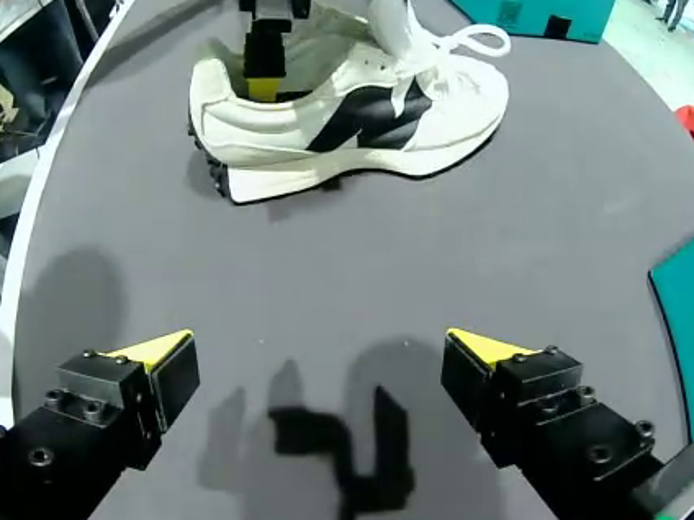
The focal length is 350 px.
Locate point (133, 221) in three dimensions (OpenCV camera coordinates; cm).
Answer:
(-19.1, -3.0, 26.8)

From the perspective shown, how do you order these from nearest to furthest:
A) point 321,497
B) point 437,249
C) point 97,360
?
1. point 97,360
2. point 321,497
3. point 437,249

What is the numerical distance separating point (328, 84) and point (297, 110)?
1.06 inches

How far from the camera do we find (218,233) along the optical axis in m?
0.265

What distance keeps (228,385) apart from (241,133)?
173mm

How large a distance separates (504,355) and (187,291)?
225 mm

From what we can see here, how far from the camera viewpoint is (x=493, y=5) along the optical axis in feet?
1.207

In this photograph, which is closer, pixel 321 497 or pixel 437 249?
pixel 321 497

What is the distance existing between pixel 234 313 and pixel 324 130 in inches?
5.70

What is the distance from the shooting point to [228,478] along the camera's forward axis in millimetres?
189

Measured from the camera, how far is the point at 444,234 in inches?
10.55

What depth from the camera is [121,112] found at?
33.2cm

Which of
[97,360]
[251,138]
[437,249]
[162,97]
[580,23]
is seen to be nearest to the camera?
[97,360]

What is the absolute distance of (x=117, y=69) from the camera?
37.7 centimetres

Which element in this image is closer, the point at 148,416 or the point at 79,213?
the point at 148,416

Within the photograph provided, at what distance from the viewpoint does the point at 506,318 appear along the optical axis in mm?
240

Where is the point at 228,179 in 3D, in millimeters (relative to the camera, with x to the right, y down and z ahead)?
(-93, -62, 255)

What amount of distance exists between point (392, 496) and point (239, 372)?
134 millimetres

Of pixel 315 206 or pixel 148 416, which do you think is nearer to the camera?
pixel 148 416

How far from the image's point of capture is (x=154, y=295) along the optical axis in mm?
241

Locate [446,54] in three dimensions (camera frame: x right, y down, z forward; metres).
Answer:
(0.083, -0.160, 0.234)

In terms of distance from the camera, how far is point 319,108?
0.695 ft

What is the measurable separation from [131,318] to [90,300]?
50 millimetres
